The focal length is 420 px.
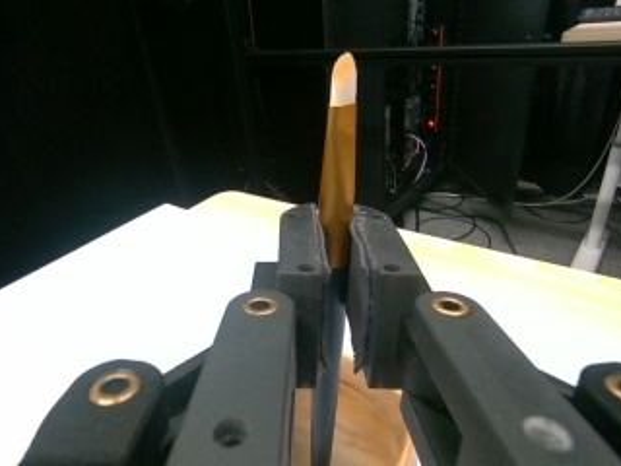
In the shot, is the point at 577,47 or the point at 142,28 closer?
the point at 577,47

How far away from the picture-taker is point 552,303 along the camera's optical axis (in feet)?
1.060

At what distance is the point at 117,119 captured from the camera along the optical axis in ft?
3.788

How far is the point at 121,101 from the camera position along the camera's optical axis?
1.151 m

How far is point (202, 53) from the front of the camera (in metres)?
1.302

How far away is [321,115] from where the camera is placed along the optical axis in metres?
1.288

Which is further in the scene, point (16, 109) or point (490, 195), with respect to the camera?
point (490, 195)

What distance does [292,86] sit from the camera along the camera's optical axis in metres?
1.293

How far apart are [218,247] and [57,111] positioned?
34.36 inches

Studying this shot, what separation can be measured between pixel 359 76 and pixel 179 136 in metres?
0.598

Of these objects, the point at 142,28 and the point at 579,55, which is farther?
the point at 142,28

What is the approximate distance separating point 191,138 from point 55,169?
0.427 m

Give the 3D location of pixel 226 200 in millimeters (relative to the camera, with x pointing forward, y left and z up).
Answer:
(557, 112, 43)

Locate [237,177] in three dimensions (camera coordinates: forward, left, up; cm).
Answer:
(150.7, 26.2, 19.8)

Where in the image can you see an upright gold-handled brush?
(338, 146)

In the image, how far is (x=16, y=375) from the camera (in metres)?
0.293

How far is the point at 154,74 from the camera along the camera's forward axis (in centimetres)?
121.3

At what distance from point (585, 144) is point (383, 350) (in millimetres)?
1825
